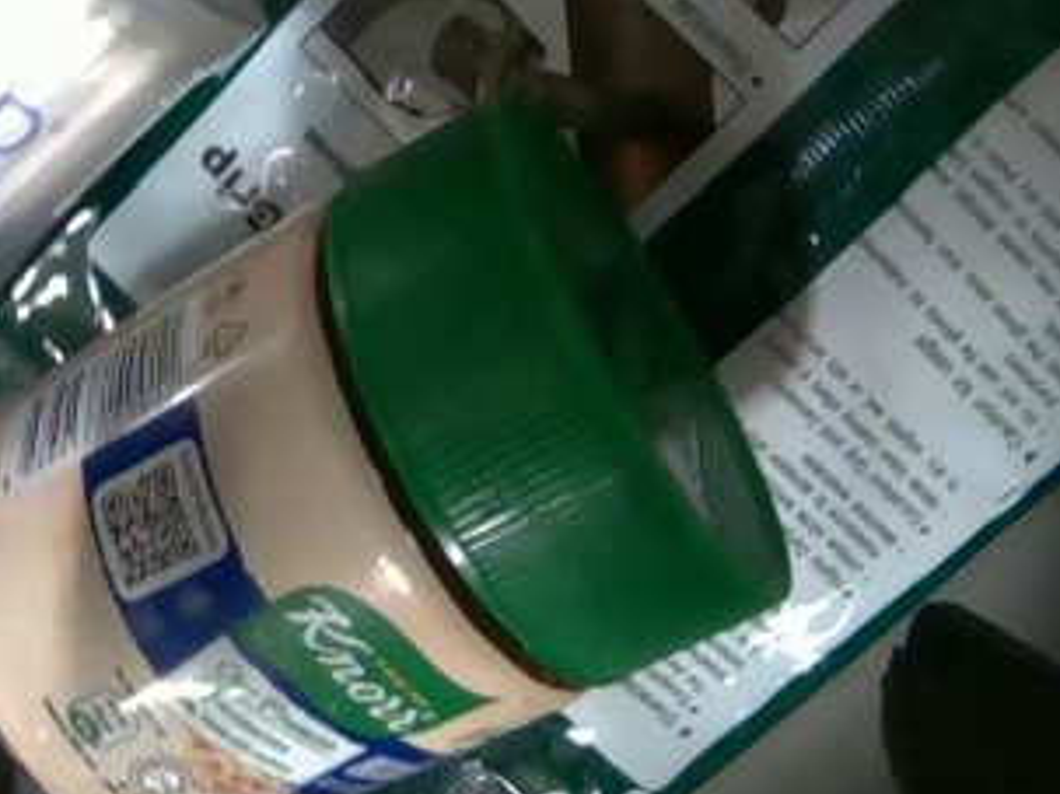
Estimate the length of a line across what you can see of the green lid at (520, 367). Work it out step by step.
Actual size ≈ 5.8 cm
Edge pixels: (399, 155), (680, 647)
Size in the image = √((680 − 399)² + (647 − 155)²) = 567 px
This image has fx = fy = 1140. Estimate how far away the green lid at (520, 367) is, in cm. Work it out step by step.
Distance = focal length × actual size ÷ size in the image = 1140 × 5.8 ÷ 567 = 11.7 cm
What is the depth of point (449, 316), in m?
0.11
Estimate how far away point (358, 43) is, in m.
0.17
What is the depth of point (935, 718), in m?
0.09
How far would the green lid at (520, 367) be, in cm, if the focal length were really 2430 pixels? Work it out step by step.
Distance = focal length × actual size ÷ size in the image = 2430 × 5.8 ÷ 567 = 24.9 cm
